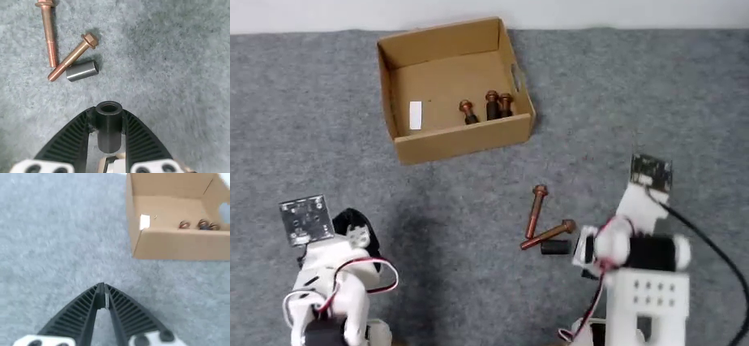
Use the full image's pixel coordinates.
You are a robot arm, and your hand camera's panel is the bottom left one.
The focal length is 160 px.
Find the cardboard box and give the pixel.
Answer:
[172,247]

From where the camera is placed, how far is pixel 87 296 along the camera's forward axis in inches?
4.49

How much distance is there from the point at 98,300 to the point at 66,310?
28 millimetres

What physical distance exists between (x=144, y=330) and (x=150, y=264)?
157 mm

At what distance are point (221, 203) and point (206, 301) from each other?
206mm

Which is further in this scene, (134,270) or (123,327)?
(134,270)

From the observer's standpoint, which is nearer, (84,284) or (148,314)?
(148,314)

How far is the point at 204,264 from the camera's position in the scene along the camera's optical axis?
248 mm

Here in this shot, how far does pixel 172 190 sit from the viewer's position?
344 mm

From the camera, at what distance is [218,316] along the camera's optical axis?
221 millimetres

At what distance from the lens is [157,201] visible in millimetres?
346

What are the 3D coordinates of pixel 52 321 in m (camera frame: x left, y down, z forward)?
(0.032, 0.034, 0.089)

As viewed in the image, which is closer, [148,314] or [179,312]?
[148,314]

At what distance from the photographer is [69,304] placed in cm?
10.4

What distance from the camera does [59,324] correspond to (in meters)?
0.088

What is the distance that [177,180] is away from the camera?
0.324 m

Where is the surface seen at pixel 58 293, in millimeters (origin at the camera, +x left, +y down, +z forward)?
(62, 40, 189)

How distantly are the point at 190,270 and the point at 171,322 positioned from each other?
8.4 centimetres
